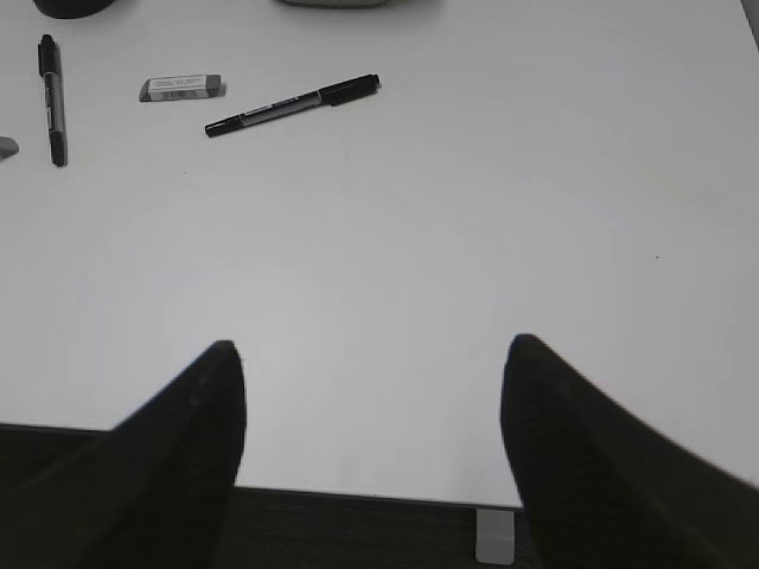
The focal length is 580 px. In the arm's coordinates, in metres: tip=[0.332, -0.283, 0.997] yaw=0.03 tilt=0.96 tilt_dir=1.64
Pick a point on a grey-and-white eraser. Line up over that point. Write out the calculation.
Grey-and-white eraser: at (191, 85)
Where the gripper would land: (392, 518)
Gap right in the picture ≈ -0.146 m
Gap up in the picture ≈ 0.308 m
Picture right, in the arm's axes = (cos(yaw), sin(yaw)) = (cos(0.03), sin(0.03)) = (1.000, 0.030)
Picture up, in the arm's axes = (-sin(yaw), cos(yaw)) = (-0.030, 1.000)
Move = gap right × picture right + gap up × picture up = -0.146 × (1.000, 0.030) + 0.308 × (-0.030, 1.000) = (-0.155, 0.304) m
Target = tip + move = (0.332, -0.283) + (-0.155, 0.304) = (0.177, 0.021) m
Distance to move = √((-0.155)² + 0.304²) = 0.341 m
Lined up before the move (within 0.02 m)? 0.341 ≥ 0.02, so no
